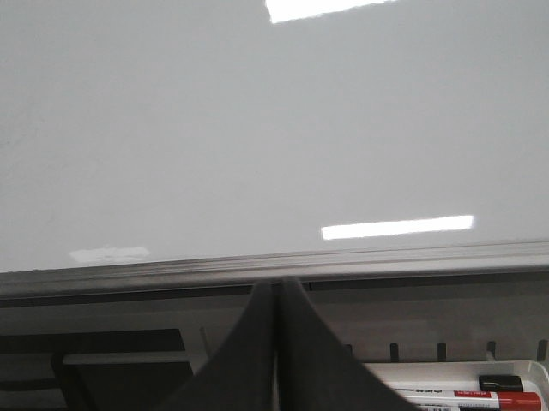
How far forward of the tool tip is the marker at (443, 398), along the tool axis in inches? 6.9
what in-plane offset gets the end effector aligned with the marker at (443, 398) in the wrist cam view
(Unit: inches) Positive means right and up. 5.6, -8.5
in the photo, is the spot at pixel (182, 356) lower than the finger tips yes
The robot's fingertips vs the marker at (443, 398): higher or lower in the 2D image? higher
